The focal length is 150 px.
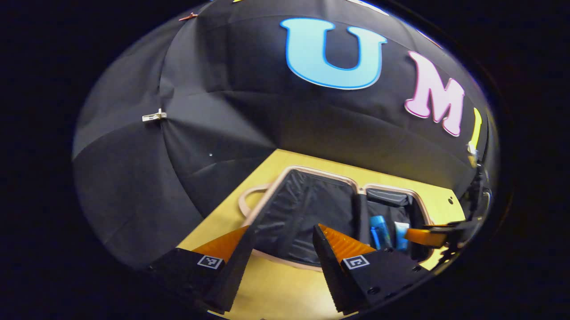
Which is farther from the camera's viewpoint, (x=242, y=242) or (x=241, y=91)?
(x=241, y=91)

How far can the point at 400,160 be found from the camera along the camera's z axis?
473 mm

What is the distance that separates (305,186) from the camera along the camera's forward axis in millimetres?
392

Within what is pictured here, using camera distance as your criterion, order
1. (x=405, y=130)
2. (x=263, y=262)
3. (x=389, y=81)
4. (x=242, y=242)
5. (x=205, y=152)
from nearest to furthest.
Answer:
1. (x=242, y=242)
2. (x=263, y=262)
3. (x=389, y=81)
4. (x=405, y=130)
5. (x=205, y=152)

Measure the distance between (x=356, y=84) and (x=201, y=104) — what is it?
1.835ft

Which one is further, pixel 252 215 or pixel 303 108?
pixel 303 108

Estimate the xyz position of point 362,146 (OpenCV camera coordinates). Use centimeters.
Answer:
(28.7, -7.0, 49.9)

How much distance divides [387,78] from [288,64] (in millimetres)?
307

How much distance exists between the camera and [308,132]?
537 millimetres

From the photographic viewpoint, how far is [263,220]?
27.2 centimetres

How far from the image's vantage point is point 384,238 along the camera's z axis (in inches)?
9.48

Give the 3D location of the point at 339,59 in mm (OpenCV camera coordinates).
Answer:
(145, -332, 282)

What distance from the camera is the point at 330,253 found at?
0.084 metres

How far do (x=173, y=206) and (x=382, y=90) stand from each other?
0.870 metres

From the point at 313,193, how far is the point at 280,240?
0.170 metres

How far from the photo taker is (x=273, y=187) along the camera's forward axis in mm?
352

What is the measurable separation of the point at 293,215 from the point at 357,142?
38.6 cm

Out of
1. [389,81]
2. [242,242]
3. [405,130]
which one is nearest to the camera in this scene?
[242,242]

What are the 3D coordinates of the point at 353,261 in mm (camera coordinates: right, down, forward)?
(41, 70, 62)

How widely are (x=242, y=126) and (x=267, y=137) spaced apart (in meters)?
0.128

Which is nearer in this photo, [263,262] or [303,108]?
[263,262]

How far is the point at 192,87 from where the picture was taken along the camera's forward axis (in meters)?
0.396

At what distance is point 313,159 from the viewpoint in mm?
643
